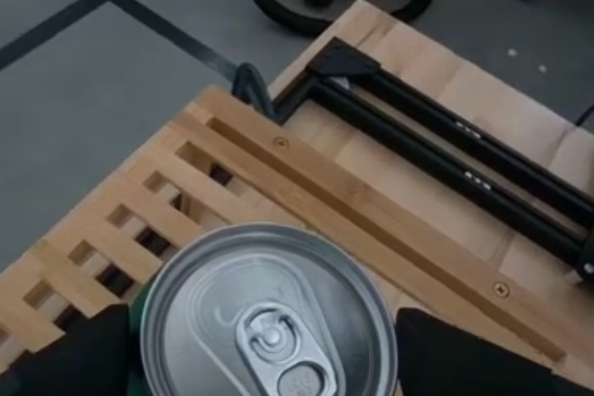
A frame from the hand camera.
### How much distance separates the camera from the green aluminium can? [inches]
4.0 inches

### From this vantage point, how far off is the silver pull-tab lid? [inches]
4.1 inches

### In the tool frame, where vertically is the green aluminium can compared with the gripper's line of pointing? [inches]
0.2 inches down

